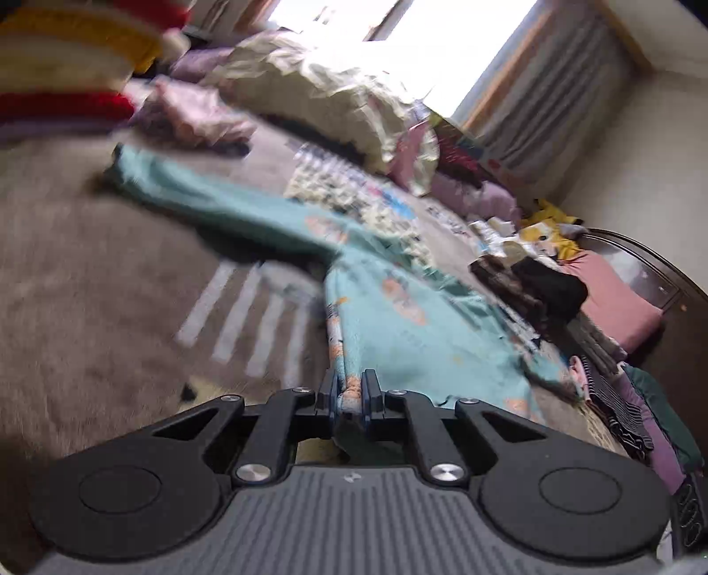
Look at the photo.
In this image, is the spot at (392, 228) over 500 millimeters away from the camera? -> yep
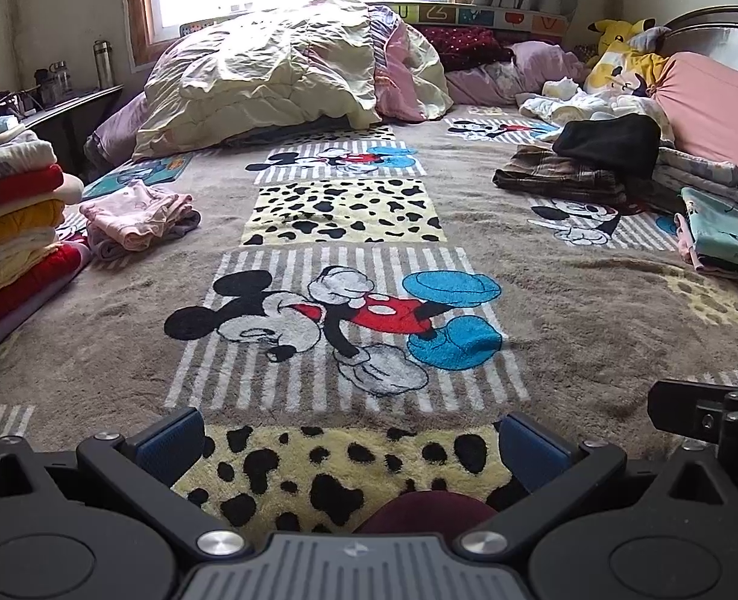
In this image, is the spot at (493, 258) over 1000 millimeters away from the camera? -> nope
